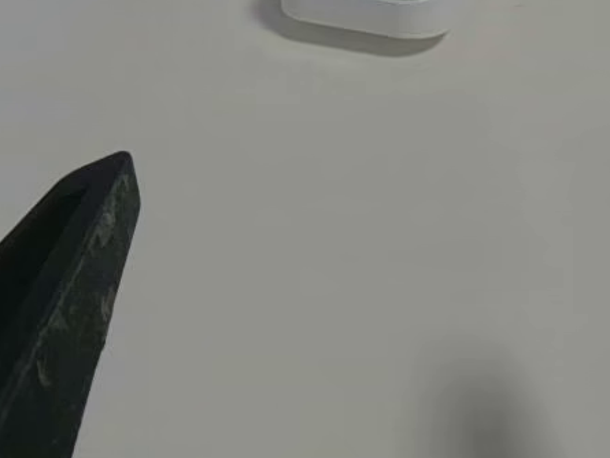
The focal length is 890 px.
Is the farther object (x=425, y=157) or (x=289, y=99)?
(x=289, y=99)

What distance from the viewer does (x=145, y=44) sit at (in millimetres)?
302

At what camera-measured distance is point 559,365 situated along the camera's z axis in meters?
0.198

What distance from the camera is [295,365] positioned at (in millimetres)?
208

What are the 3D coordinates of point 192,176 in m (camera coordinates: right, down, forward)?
(-0.031, -0.015, 0.256)

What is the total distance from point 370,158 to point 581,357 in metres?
0.085

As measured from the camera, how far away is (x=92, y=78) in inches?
11.55

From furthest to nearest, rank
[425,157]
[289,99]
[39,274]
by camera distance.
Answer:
[289,99], [425,157], [39,274]

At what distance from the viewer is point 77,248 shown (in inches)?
4.02

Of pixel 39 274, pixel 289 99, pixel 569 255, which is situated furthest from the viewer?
pixel 289 99

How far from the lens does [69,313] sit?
0.099m

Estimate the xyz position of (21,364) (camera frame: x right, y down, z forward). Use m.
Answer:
(-0.026, 0.013, 0.086)

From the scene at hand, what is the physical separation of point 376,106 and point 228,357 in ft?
0.313

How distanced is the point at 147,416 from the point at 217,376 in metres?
0.018

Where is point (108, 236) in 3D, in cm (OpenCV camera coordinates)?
(-2.4, 0.1, 11.4)

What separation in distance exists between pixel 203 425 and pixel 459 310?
65 mm

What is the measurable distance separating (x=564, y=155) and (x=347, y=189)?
61mm

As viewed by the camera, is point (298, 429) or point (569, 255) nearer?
point (298, 429)

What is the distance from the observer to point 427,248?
226mm

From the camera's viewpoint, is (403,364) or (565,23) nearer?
(403,364)

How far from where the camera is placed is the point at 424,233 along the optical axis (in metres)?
0.230

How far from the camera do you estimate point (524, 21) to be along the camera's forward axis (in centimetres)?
28.7

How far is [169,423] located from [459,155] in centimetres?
10.8
